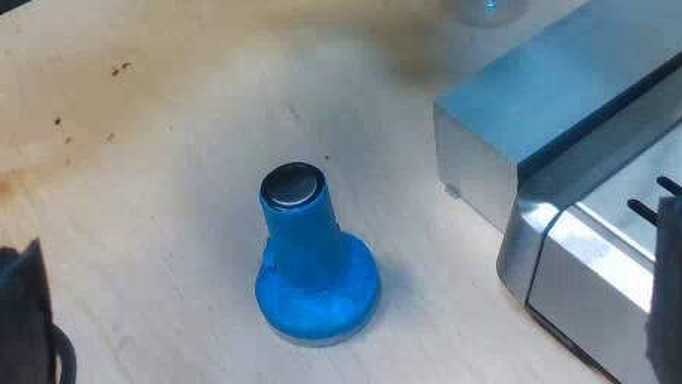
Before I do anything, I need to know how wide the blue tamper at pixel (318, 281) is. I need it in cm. I'd put it at 4.4 cm.
